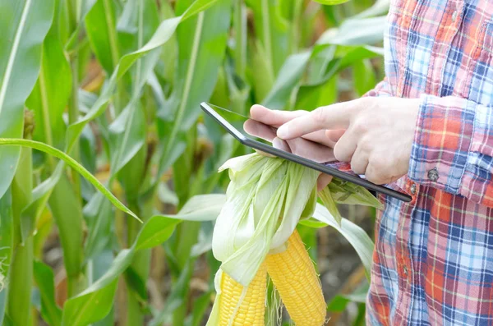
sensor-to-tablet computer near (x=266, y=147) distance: 43.7 inches.
